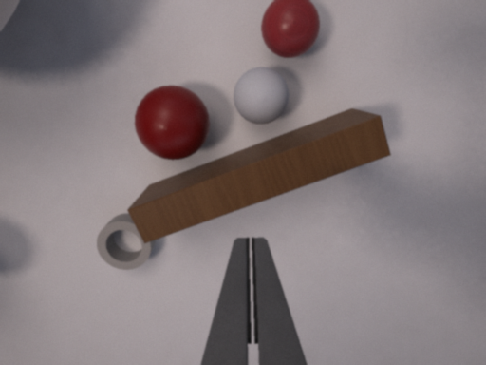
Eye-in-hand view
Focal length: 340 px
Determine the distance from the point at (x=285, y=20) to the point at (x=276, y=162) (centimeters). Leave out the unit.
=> 10
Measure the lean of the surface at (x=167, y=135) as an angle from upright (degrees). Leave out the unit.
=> 79
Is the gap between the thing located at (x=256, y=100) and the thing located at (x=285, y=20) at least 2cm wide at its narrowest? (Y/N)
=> N
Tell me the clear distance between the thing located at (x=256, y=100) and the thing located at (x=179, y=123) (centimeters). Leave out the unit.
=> 2
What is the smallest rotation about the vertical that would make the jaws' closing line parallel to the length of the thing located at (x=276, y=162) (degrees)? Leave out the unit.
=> 19
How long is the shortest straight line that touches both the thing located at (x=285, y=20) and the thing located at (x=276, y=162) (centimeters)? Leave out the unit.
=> 6
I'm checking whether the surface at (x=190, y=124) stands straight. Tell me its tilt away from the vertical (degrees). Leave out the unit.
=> 53
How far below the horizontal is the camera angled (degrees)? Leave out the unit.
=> 73
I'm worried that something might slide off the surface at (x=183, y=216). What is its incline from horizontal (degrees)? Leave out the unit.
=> 0
